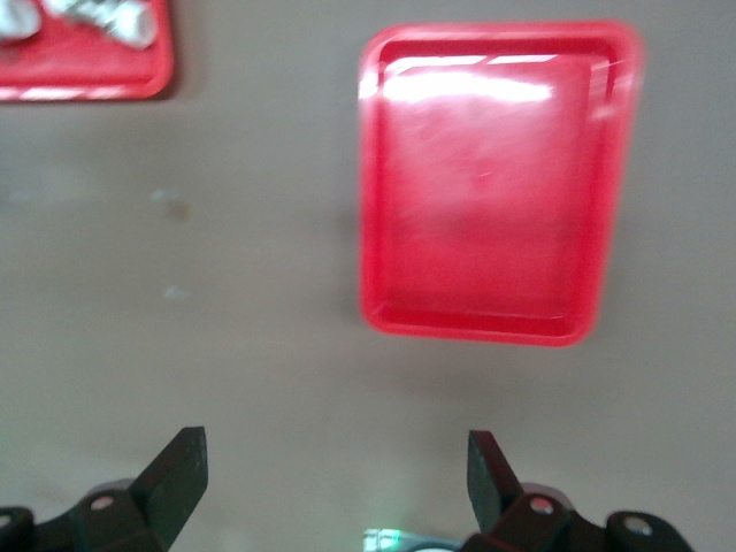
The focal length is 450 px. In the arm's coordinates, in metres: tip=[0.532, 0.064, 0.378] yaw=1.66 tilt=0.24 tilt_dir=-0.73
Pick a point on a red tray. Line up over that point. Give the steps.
Red tray: at (495, 125)
Spot straight below the gripper: (413, 240)
Offset right in the image ~ 0.085 m
Offset up in the image ~ 0.127 m
Image right, in the arm's axes = (cos(yaw), sin(yaw)) = (cos(1.66), sin(1.66)) = (-0.089, 0.996)
Image up, in the arm's axes = (-sin(yaw), cos(yaw)) = (-0.996, -0.089)
Move = offset right * image right + offset up * image up = 0.085 * (-0.089, 0.996) + 0.127 * (-0.996, -0.089) = (-0.134, 0.073) m
New position = tip + move = (0.532, 0.064) + (-0.134, 0.073) = (0.398, 0.137) m
Length of the move = sqrt((-0.134)**2 + 0.073**2) = 0.153 m
Lined up already (within 0.02 m)? 0.153 >= 0.02, so no
